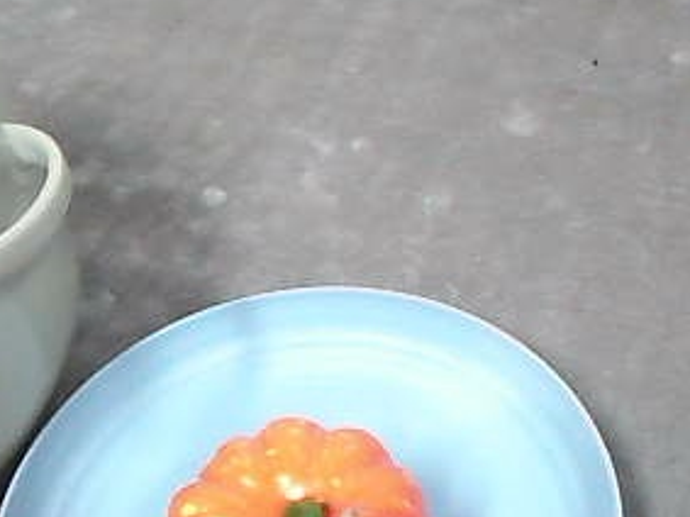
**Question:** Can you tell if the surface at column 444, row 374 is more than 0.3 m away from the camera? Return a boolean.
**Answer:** True

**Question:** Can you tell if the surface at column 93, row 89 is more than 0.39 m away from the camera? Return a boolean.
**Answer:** True

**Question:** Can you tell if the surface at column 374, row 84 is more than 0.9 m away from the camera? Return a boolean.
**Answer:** False

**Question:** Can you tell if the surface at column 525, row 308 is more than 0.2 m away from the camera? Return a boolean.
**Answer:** True

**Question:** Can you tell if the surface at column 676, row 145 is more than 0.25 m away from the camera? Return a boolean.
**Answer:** True

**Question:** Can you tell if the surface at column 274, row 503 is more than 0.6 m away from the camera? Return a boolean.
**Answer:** False

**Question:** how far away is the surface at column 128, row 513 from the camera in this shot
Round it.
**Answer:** 0.37 m.

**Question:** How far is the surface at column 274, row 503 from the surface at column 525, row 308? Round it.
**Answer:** 0.16 m.

